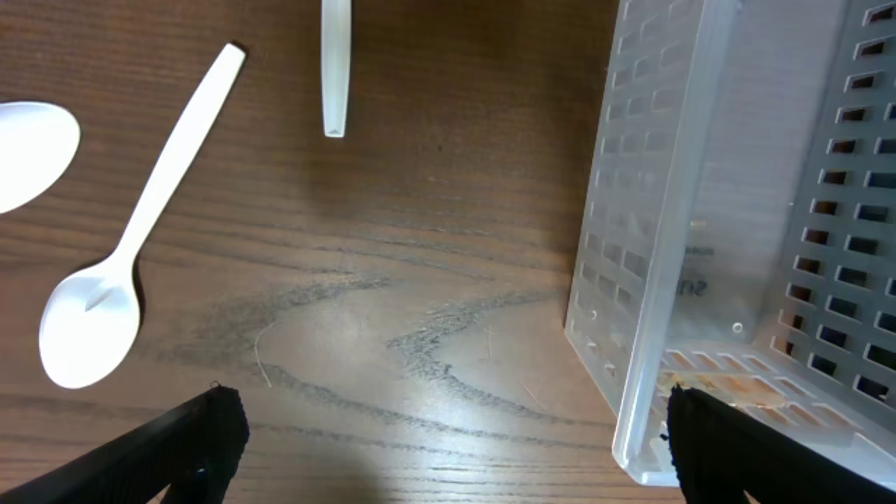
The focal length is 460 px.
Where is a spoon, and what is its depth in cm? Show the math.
Pixel: (38, 126)
Edge pixels: (39, 102), (39, 193)
Apparent size = 193 - 102 = 91 px
Actual size ≈ 3.6 cm
Distance = focal length × actual size / apparent size = 460 × 3.6 / 91 = 18.2 cm
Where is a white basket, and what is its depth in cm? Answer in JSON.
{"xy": [732, 301], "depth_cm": 22.5}
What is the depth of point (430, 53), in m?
0.189
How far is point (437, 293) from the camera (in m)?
0.210
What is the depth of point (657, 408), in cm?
16.3
